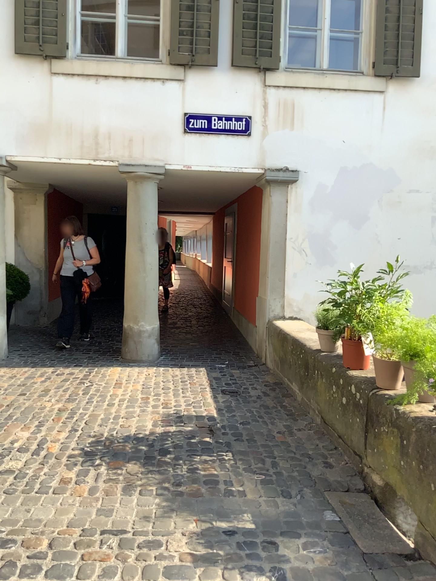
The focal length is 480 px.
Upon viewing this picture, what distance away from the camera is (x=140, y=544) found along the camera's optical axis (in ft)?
7.44

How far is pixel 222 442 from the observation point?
349 centimetres

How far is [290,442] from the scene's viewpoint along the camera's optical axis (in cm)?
353

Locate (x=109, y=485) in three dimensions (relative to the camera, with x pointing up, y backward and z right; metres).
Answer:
(-1.14, -2.79, -0.63)

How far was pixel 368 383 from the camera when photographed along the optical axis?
300 cm

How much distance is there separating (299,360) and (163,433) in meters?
1.43

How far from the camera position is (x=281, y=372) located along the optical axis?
16.4ft

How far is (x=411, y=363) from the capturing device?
2.75m

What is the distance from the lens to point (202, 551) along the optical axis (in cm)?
225

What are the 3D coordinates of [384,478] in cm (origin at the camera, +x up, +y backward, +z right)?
(-110, -280, 95)

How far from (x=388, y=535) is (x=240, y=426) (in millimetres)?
1488

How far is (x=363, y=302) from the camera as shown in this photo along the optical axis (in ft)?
11.1

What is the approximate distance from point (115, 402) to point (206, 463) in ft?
4.49

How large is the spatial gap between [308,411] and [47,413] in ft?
7.04

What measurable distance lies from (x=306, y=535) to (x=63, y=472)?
147 centimetres

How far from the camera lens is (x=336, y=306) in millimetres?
3473

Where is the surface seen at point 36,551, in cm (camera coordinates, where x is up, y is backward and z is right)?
(-118, -217, -82)
